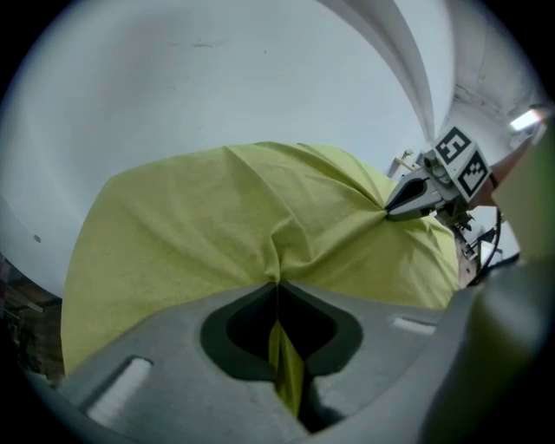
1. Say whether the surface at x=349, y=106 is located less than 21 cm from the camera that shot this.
No.
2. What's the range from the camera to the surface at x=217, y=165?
24.3 cm.
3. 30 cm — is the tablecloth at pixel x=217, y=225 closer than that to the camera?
Yes.
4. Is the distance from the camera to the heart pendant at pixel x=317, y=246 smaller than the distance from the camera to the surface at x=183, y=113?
No heart pendant visible.
